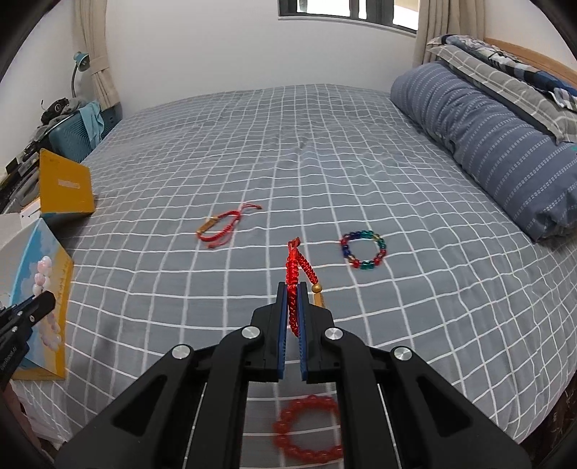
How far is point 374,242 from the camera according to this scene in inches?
11.54

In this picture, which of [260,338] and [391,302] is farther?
[391,302]

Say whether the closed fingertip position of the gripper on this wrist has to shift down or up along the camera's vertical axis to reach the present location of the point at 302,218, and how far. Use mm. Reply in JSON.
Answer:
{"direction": "up", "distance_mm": 61}

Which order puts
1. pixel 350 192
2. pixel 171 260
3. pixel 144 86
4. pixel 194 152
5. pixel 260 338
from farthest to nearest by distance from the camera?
pixel 144 86 → pixel 194 152 → pixel 350 192 → pixel 171 260 → pixel 260 338

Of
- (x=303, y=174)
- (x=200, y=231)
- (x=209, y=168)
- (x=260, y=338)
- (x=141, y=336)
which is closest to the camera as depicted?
(x=260, y=338)

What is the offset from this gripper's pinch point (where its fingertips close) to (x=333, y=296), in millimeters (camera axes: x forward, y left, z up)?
(107, -42, -32)

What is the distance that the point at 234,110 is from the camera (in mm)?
770

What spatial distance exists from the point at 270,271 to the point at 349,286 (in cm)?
9.4

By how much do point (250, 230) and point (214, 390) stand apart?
27.4 centimetres

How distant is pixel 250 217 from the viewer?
0.336 m

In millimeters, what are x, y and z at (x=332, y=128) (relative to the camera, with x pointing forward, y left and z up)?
(643, -120, 338)

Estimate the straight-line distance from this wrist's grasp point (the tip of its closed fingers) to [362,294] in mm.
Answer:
135

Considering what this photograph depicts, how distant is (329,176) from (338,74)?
0.821 m

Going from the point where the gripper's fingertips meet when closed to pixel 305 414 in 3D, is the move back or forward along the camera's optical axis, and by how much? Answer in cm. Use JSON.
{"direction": "forward", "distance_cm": 2.3}

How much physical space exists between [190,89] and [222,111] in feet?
1.237

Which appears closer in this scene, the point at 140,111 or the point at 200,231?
the point at 200,231

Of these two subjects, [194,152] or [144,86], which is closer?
[194,152]

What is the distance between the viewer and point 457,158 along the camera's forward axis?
493 mm

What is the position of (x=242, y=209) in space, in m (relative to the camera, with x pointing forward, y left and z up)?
(0.352, 0.084, 0.042)

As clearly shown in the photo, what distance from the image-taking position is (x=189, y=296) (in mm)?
233

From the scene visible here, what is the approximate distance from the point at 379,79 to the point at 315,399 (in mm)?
1256

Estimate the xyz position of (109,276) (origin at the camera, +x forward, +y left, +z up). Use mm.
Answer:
(245, 279, -63)

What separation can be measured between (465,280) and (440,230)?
0.095 meters

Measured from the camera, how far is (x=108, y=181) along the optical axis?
1.573 ft

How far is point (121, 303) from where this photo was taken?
0.219m

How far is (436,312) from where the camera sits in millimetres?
213

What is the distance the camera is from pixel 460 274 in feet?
0.804
